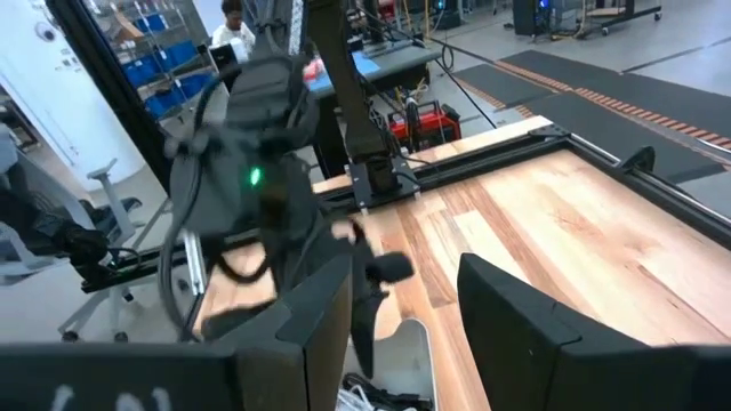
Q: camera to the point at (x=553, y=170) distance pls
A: I'd estimate 69.8 cm.
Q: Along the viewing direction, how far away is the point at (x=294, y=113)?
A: Roughly 31.8 cm from the viewpoint.
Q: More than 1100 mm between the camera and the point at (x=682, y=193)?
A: no
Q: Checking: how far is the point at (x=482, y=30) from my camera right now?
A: About 552.3 cm.
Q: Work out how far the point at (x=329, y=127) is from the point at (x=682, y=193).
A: 84.2 cm or so.
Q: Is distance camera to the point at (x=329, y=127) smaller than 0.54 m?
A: no
